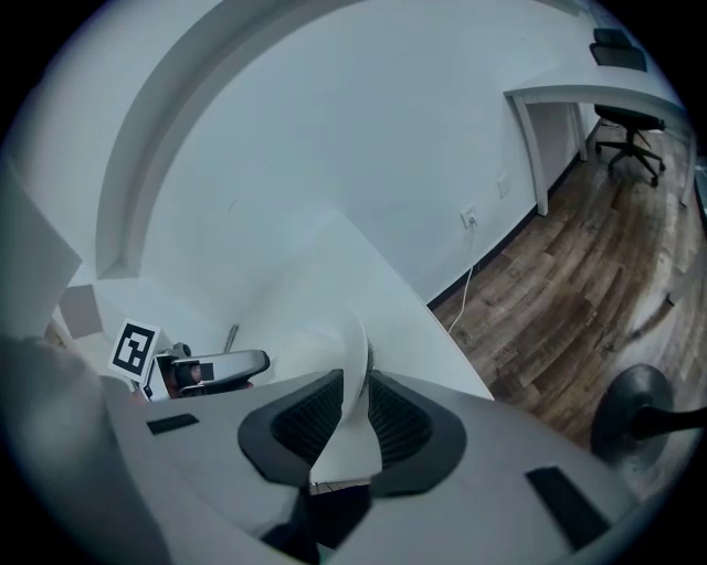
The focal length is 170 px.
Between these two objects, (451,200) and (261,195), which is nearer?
(261,195)

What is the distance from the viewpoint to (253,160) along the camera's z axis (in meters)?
0.38

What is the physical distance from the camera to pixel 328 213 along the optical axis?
53.0cm

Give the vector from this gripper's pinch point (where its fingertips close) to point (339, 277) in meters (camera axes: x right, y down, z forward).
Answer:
(-0.018, -0.064, 0.164)

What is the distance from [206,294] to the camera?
0.58m

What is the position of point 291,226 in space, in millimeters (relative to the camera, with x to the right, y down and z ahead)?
(-215, -194, 526)

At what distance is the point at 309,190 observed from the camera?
47.5cm

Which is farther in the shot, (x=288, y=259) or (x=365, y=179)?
(x=288, y=259)

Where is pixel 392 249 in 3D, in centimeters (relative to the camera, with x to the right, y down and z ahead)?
(15.1, -13.8, 65.3)

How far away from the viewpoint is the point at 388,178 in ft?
1.63

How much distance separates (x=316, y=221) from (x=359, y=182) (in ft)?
0.62

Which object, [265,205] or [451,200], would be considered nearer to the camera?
[265,205]

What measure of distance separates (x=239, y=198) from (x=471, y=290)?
112.2cm

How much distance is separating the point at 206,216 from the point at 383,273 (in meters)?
0.62

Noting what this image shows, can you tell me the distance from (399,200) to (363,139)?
234 mm

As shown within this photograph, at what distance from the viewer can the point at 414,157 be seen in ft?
1.54

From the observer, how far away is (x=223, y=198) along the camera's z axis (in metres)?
0.42

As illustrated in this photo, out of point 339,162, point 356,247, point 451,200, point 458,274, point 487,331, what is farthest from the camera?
point 458,274

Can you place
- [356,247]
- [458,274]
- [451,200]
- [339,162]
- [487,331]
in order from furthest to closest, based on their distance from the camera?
1. [458,274]
2. [487,331]
3. [451,200]
4. [339,162]
5. [356,247]

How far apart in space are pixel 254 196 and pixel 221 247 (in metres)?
0.22

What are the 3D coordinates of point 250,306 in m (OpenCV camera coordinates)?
(-0.459, 0.096, 0.660)

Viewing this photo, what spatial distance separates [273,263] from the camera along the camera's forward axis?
0.58m

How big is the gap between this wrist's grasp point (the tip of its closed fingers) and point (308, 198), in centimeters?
52.2

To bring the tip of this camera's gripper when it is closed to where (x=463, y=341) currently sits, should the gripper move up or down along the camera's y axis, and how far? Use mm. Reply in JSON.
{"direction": "down", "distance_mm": 223}

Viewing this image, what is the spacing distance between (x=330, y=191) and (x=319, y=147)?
140mm

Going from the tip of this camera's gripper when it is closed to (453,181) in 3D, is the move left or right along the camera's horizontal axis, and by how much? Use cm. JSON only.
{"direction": "right", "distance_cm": 38.9}

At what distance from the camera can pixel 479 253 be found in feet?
2.48
